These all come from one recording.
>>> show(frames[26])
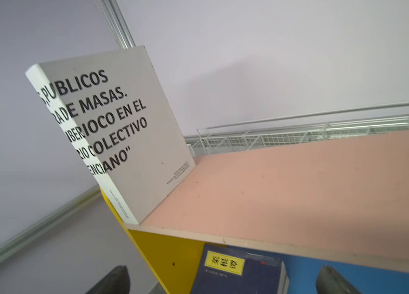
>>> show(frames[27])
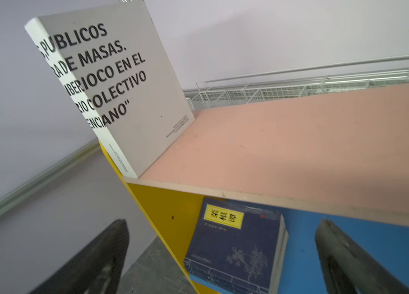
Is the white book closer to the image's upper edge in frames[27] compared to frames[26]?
Yes
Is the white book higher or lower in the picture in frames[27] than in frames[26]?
Higher
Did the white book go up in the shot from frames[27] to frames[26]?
No
